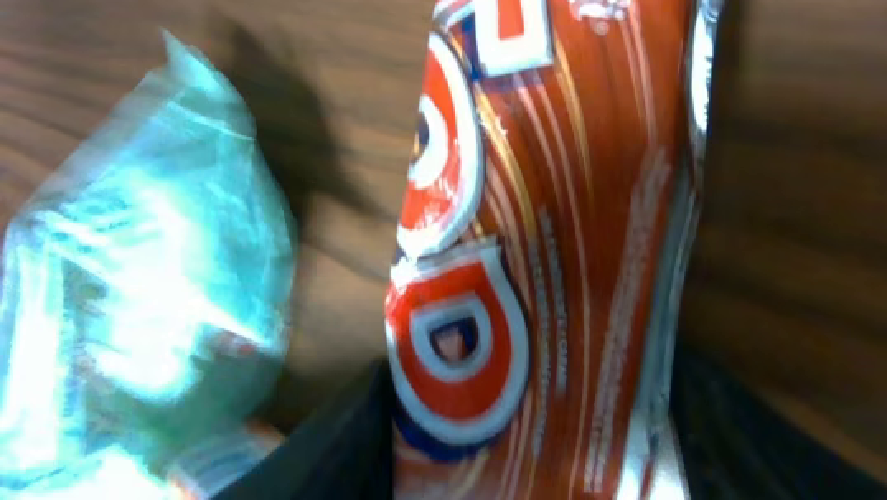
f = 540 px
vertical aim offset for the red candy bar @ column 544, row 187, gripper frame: 4.1 cm up
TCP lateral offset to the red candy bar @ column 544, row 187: 0.3 cm right
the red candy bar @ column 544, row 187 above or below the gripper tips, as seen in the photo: above
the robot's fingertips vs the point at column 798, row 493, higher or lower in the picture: higher
